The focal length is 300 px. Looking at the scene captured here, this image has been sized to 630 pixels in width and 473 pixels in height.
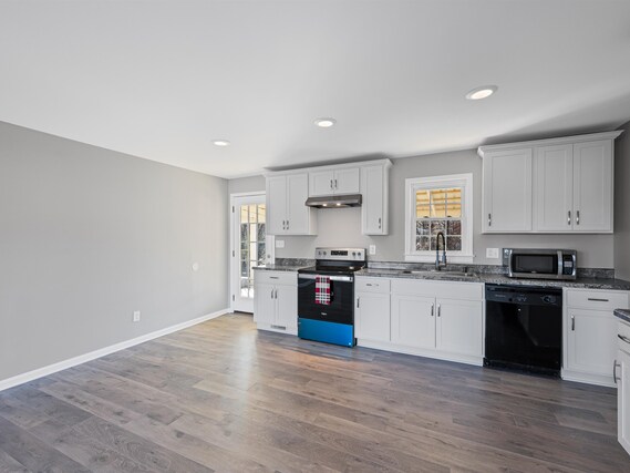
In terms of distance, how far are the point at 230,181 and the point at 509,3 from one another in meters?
4.67

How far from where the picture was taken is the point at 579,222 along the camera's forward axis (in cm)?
308

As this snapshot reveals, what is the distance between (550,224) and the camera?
125 inches

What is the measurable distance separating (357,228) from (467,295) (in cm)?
169

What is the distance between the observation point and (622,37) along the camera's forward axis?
1.68 meters

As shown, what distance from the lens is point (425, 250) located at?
4.02m

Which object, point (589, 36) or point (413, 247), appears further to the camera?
point (413, 247)

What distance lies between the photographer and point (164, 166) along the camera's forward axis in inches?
168

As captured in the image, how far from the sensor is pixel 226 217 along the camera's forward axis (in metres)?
5.41

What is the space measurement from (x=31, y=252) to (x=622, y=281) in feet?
18.8

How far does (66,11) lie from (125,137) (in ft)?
6.48

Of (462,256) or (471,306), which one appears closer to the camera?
(471,306)

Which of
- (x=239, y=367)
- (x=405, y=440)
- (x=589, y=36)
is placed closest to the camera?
(x=589, y=36)

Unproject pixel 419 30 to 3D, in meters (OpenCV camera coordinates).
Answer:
(0.55, -1.09, 1.61)

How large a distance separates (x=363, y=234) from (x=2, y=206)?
12.6ft

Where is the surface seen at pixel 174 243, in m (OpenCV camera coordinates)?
(-2.08, 0.10, 4.43)

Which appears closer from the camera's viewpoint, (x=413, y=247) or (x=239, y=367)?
(x=239, y=367)

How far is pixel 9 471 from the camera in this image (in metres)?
1.79

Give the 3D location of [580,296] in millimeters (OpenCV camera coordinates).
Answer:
(2445, 550, 2828)

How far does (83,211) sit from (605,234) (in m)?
5.62

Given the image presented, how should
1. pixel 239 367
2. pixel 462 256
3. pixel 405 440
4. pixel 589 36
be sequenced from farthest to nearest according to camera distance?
1. pixel 462 256
2. pixel 239 367
3. pixel 405 440
4. pixel 589 36

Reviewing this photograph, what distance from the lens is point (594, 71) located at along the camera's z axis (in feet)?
6.66

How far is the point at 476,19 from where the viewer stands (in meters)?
1.53
